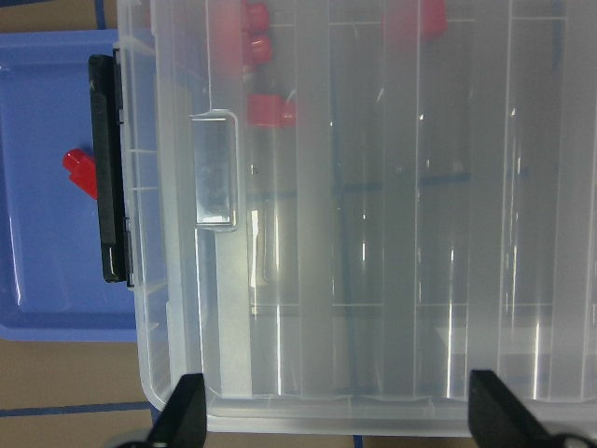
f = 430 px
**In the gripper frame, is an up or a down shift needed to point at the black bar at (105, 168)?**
up

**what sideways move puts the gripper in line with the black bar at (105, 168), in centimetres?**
left: 16.1 cm

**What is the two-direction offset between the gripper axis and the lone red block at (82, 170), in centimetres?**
left: 24.0 cm and up: 8.2 cm

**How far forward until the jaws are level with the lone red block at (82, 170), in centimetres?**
approx. 29.5 cm

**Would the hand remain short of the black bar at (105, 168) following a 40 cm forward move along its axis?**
no

